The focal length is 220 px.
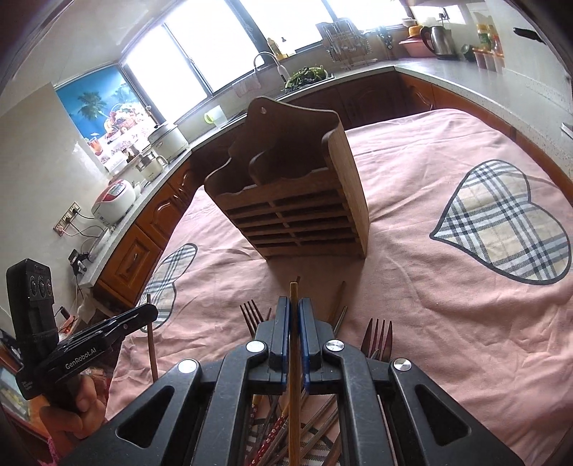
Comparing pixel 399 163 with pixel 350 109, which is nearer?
pixel 399 163

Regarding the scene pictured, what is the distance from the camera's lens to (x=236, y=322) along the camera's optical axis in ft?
0.839

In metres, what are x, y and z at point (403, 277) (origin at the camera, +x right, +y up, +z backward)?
(0.112, -0.032, -0.198)

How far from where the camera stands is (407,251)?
0.214 m

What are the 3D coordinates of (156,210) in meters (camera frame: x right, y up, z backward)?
(-0.772, 0.202, -1.083)

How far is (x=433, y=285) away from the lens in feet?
0.577

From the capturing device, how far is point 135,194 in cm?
114.9

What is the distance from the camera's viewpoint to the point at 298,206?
0.206 m

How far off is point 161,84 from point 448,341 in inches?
106.80

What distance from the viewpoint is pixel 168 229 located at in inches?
45.39

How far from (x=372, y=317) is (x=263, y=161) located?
6.94 inches

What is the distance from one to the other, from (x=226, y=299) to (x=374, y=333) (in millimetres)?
194

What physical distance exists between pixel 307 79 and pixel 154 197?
118.2cm

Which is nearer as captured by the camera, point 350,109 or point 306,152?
point 306,152

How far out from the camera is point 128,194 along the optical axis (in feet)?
3.455

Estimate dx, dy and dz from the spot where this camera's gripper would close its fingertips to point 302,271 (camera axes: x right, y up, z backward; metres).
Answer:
(0.012, 0.006, -0.134)

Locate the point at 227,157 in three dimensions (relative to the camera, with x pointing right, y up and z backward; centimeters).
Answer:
(-43.8, 60.7, -139.4)

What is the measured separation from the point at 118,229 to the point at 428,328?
1305 mm

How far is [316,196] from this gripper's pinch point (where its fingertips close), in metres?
0.104

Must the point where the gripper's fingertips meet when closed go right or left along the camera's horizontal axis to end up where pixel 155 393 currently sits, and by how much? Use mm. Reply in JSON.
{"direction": "left", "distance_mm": 40}

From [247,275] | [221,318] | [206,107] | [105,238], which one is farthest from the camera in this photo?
[206,107]

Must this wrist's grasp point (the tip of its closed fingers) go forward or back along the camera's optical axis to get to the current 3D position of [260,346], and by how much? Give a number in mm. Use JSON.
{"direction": "back", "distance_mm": 55}

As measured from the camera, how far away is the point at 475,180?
8.38 inches

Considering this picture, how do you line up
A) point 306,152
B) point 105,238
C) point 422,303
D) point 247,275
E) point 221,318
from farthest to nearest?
1. point 105,238
2. point 247,275
3. point 221,318
4. point 306,152
5. point 422,303

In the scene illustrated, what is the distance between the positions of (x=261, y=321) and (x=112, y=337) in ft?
0.521

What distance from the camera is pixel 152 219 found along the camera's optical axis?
1051 mm
